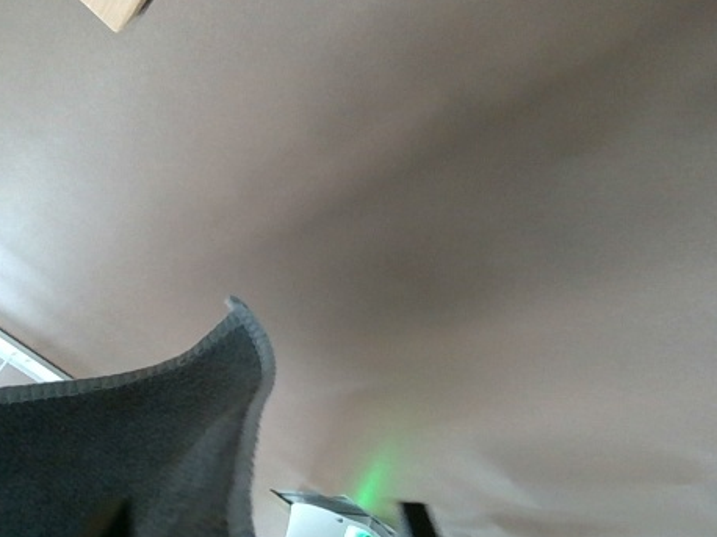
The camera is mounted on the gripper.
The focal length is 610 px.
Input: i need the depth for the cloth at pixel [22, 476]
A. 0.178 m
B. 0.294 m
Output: A.
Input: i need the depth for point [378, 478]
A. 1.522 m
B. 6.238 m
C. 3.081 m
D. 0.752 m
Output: D.
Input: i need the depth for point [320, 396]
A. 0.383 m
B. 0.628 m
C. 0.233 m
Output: B.
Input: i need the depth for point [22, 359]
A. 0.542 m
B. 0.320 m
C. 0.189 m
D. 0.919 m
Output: D.
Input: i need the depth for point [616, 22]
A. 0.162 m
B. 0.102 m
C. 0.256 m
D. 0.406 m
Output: C.
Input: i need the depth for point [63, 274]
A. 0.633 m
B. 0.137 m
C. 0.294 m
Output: A.
